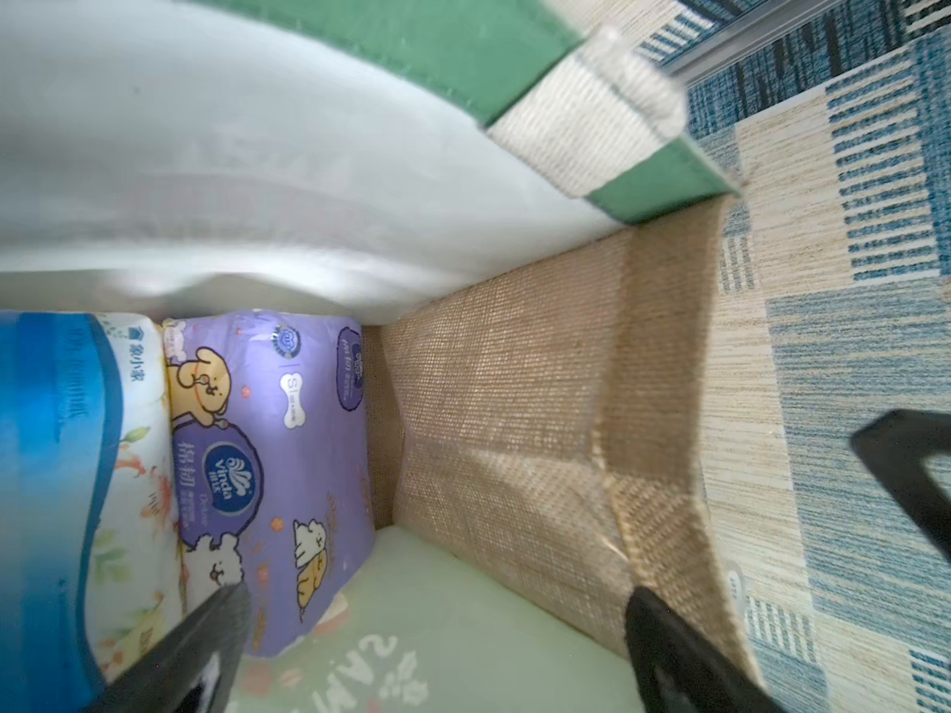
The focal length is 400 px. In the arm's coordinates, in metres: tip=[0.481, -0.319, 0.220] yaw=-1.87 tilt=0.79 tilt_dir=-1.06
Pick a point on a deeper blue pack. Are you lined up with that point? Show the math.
Deeper blue pack: pixel (4, 495)
Where the gripper would land if lowered vertically: (307, 481)
Gap right in the picture: about -0.094 m
Gap up in the picture: about 0.011 m (measured parallel to the ground, though from here the point appears below the landing spot)
Picture right, in the arm's axes = (cos(yaw), sin(yaw)) = (cos(-1.87), sin(-1.87)) = (-0.295, -0.956)
Picture up, in the arm's axes = (-sin(yaw), cos(yaw)) = (0.956, -0.295)
Move = gap right * picture right + gap up * picture up = -0.094 * (-0.295, -0.956) + 0.011 * (0.956, -0.295) = (0.038, 0.087) m
Target = tip + move = (0.481, -0.319) + (0.038, 0.087) = (0.519, -0.232) m
Length of the move = sqrt(0.038^2 + 0.087^2) = 0.095 m
Lined up (within 0.02 m)? 0.095 >= 0.02, so no
